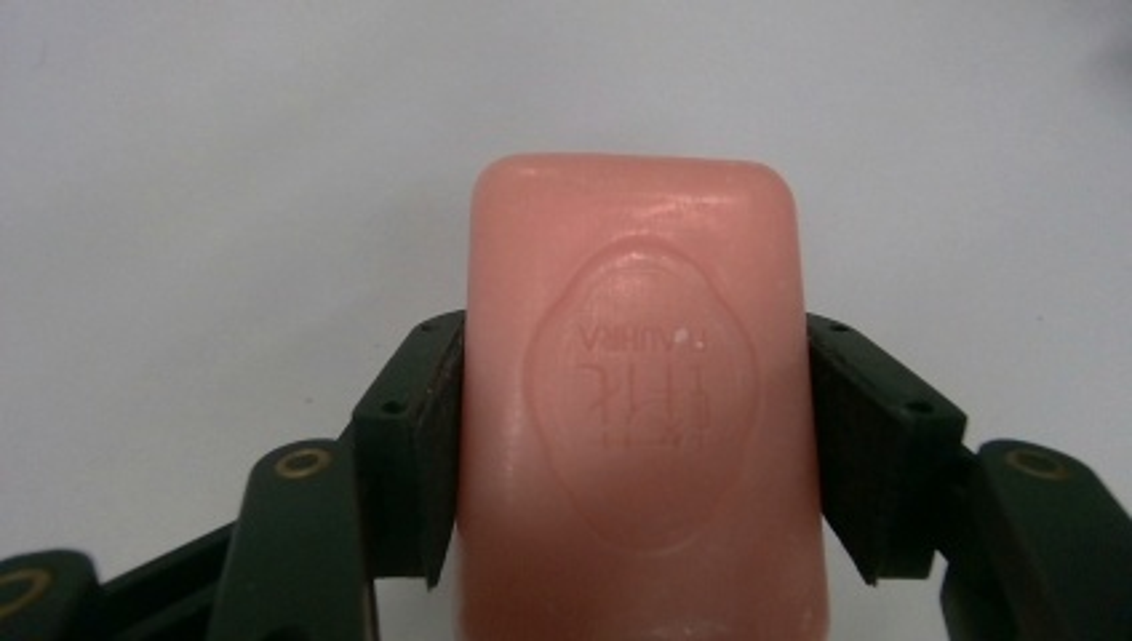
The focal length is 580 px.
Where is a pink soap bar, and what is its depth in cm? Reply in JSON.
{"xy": [639, 516], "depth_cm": 7.0}
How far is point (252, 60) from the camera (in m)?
0.145
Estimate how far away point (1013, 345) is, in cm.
13.7
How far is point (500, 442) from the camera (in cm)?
7.2
